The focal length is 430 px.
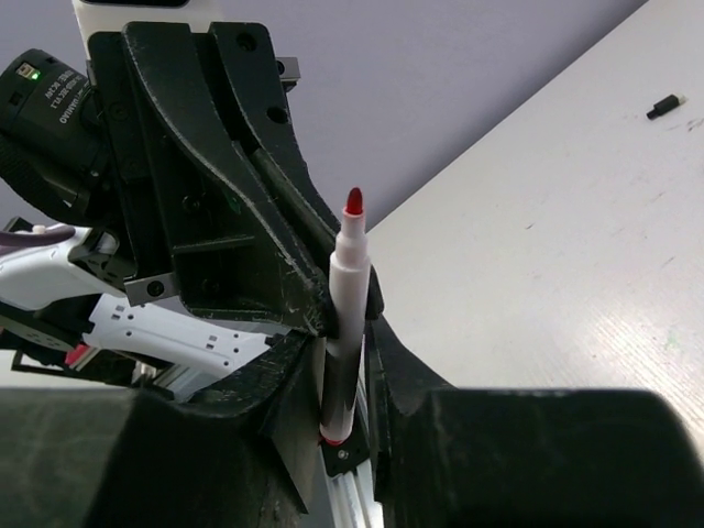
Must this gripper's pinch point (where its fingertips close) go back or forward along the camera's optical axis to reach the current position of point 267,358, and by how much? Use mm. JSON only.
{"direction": "back", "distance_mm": 53}

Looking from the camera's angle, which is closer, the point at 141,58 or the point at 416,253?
the point at 141,58

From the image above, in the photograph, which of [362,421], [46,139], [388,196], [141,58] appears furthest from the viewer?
[388,196]

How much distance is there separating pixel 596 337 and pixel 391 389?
44.3 centimetres

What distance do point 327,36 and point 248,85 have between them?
51.8 cm

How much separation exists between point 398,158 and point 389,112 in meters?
0.084

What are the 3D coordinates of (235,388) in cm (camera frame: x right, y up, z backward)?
(-2.2, -2.3, -7.7)

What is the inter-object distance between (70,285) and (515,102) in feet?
2.291

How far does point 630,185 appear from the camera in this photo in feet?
1.680

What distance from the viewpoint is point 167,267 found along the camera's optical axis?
0.552 feet

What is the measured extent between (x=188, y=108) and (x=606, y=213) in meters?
0.513

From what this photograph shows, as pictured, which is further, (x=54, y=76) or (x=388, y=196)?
(x=388, y=196)

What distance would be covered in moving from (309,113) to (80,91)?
0.479 meters

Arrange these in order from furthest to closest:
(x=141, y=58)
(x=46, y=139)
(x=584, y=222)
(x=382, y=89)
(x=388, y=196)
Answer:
(x=388, y=196) → (x=382, y=89) → (x=584, y=222) → (x=46, y=139) → (x=141, y=58)

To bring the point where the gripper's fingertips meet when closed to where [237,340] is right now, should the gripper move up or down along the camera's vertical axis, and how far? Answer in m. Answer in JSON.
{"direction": "down", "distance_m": 0.075}

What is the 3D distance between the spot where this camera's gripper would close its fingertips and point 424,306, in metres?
0.476

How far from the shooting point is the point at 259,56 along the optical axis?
0.512 feet

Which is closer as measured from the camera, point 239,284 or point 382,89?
point 239,284

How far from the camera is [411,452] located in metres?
0.052

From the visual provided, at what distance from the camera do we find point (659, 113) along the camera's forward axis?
0.535 meters

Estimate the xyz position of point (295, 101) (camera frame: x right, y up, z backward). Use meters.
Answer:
(-0.097, 0.238, -0.642)

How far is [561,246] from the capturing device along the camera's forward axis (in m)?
0.527

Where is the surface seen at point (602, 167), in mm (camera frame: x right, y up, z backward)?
(309, 120, -550)

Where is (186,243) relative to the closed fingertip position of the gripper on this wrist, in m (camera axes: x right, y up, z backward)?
(-0.056, 0.025, -0.004)

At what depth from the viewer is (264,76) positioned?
15.4 centimetres

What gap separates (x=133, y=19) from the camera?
0.513ft

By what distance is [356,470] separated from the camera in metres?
0.536
